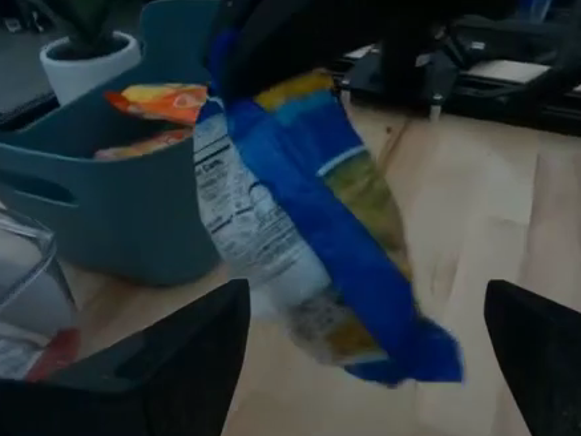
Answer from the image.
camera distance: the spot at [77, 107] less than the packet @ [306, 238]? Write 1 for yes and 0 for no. 0
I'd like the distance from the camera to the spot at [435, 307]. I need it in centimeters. It's roughly 27.5 cm from the lens.
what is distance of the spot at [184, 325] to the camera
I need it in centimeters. 8.0 cm or so.
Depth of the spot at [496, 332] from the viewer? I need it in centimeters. Maybe 9.5 cm.
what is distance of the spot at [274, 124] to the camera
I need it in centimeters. Around 10.2 cm.
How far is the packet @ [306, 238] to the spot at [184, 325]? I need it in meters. About 0.033 m.
